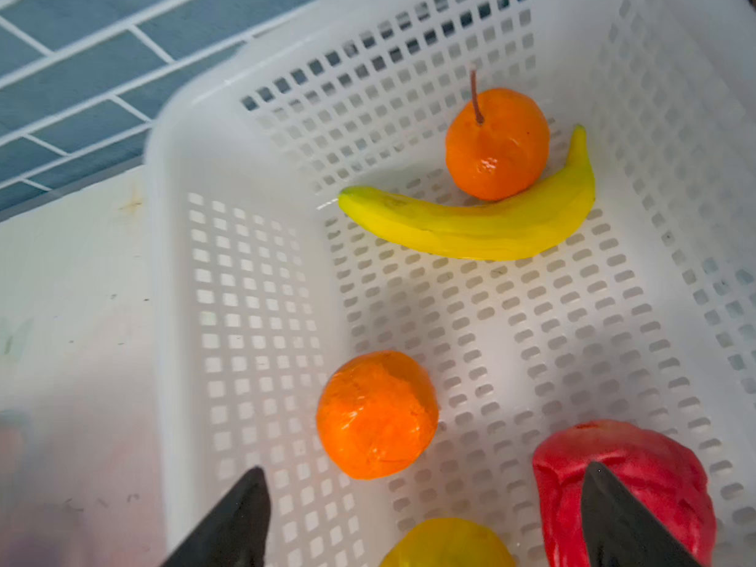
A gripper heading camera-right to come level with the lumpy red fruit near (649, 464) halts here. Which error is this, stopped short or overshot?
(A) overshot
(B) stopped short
(B)
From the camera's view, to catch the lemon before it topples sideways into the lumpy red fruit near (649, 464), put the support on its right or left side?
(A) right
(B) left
(A)
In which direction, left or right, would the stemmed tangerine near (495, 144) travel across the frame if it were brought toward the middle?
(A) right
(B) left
(B)
